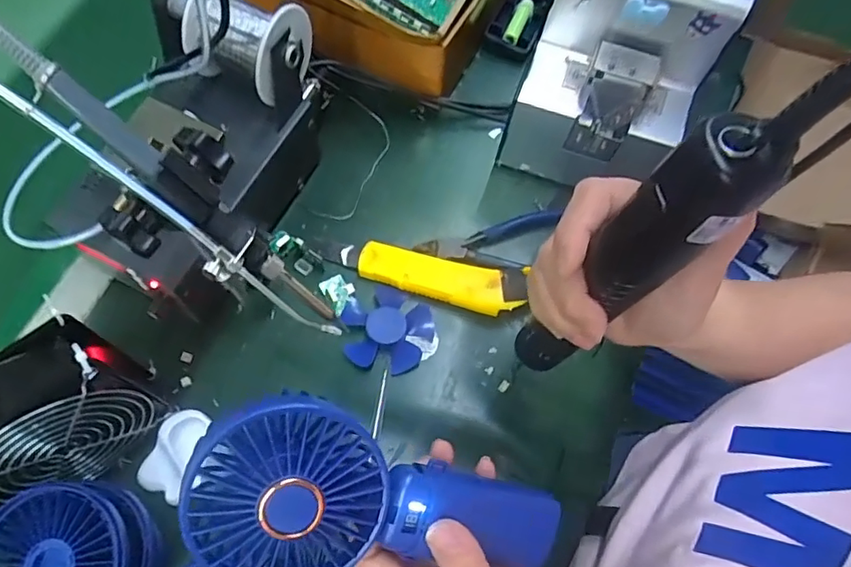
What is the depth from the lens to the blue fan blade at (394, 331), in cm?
41.6
